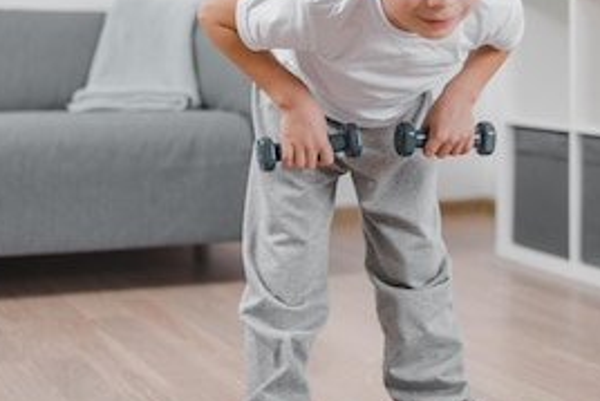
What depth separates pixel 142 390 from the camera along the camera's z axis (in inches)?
92.7

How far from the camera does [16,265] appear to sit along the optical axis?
3654 mm

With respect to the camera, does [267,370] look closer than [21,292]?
Yes

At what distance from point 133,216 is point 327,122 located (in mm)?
1631

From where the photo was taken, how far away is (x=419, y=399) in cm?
175

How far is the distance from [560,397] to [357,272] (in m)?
1.25

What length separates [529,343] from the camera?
265cm

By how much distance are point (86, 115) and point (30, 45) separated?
45cm

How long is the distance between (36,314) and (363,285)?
777 mm

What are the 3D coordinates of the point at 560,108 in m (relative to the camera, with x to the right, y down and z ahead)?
(0.71, -0.25, 3.62)

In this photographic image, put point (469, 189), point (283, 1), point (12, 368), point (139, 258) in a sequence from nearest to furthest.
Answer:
point (283, 1), point (12, 368), point (139, 258), point (469, 189)

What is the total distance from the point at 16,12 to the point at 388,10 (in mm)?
2419

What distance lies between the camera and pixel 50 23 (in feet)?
12.3

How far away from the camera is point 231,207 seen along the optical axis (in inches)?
131

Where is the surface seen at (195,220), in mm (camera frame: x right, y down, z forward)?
(-251, 48, 3301)

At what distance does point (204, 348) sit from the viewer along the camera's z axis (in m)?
2.67

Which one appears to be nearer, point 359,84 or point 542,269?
point 359,84

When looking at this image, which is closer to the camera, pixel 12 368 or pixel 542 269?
pixel 12 368

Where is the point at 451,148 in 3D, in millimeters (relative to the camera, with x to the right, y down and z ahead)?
(182, -62, 1618)

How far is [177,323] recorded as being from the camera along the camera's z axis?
114 inches

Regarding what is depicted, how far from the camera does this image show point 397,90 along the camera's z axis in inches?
64.8

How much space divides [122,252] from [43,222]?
66 centimetres

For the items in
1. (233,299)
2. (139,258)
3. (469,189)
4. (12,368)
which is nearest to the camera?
(12,368)
